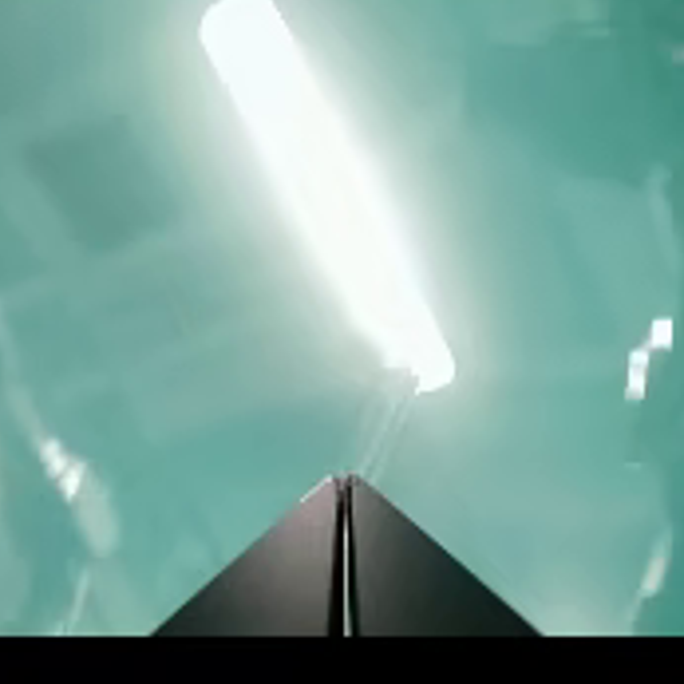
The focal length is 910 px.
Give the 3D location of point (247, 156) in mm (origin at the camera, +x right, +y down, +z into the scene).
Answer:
(-31, -61, 295)

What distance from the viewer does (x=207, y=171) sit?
0.30m

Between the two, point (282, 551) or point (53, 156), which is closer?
point (282, 551)

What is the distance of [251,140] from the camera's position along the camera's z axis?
29.2 centimetres

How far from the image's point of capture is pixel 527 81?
0.876ft

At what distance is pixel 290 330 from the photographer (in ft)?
1.05

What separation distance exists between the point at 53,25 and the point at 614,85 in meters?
0.17

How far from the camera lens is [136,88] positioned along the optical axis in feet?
0.96

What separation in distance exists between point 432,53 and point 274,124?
0.177 feet

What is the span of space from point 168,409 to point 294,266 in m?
0.08

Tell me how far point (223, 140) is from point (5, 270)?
10.5cm

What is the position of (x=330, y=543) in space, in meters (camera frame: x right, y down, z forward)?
(-0.002, 0.036, 0.160)

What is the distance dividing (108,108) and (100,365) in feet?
0.33

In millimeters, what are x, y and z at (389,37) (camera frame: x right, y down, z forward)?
(14, -90, 269)

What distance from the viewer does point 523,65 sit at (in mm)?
265

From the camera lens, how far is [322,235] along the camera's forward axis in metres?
0.30

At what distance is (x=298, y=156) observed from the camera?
291 mm

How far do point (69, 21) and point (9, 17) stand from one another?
21 millimetres

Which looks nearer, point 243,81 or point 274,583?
point 274,583

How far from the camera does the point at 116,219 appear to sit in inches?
12.42
